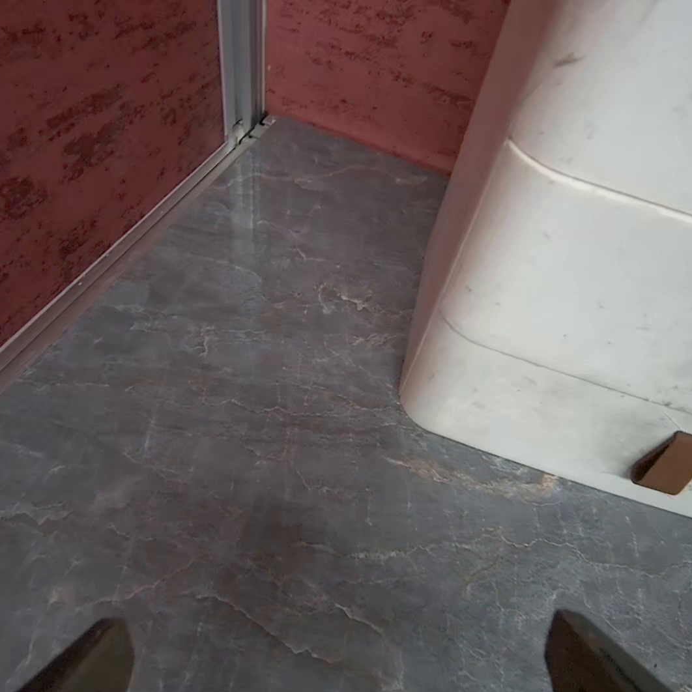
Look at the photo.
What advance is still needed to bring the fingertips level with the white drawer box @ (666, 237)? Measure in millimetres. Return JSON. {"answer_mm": 89}
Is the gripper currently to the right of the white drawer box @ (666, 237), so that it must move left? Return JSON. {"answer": false}
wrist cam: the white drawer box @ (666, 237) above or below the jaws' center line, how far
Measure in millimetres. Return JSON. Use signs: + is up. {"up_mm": 64}
